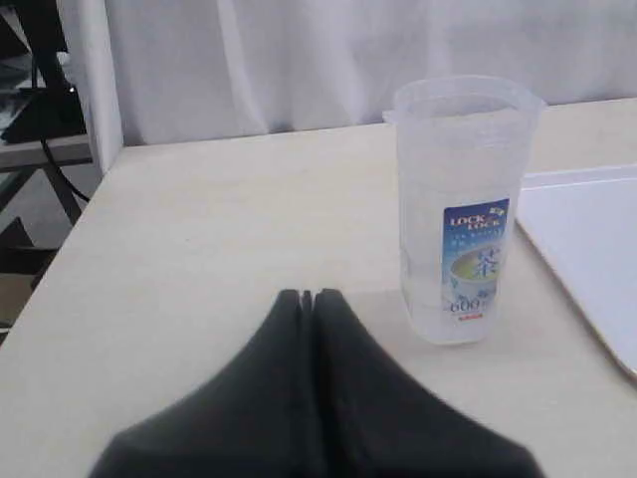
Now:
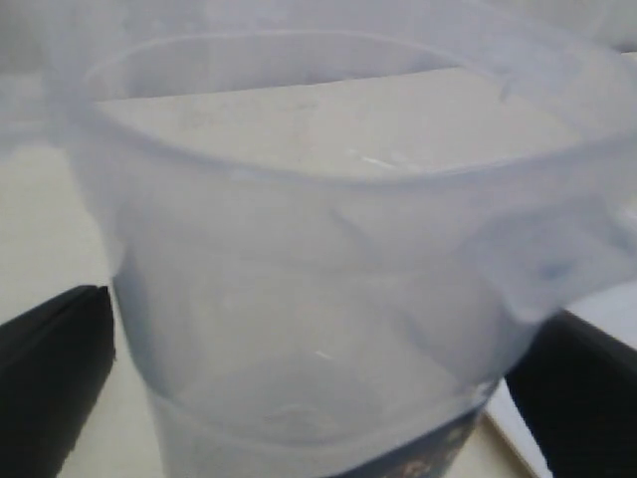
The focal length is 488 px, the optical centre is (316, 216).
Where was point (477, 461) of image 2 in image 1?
[549, 306]
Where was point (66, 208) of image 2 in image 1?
[341, 182]
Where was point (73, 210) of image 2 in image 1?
[344, 183]
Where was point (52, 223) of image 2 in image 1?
[335, 188]
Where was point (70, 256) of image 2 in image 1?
[345, 203]
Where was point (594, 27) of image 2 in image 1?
out of view
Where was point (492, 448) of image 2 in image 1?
[561, 303]
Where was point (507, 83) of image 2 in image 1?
out of view
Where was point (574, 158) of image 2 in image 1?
out of view
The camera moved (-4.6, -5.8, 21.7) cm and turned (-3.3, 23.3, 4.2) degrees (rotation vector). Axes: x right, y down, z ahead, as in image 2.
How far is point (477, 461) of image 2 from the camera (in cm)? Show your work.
In image 1: (549, 306)
Lens distortion: small
With the camera's turn undone = (549, 306) rotated by (3.3, -23.3, -4.2) degrees = (338, 261)
Parallax in y = 261 − 461 = -200 px
Pixels from centre = 261 − 216 = 45 px
Depth = (focal length × move down − pixels from centre × move ahead) ÷ parallax = (488 × (-5.8) − 45 × 21.7) ÷ (-200) = (-2830.4 − 976.5) ÷ (-200) = -3806.9 ÷ (-200) = 19.0 cm
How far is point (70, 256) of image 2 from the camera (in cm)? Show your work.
In image 1: (345, 203)
Lens distortion: small
With the camera's turn undone = (345, 203) rotated by (3.3, -23.3, -4.2) degrees = (137, 178)
Parallax in y = 178 − 256 = -78 px
Pixels from centre = 178 − 216 = -38 px
Depth = (focal length × move down − pixels from centre × move ahead) ÷ parallax = (488 × (-5.8) − (-38) × 21.7) ÷ (-78) = (-2830.4 − (-824.6)) ÷ (-78) = -2005.8 ÷ (-78) = 25.7 cm
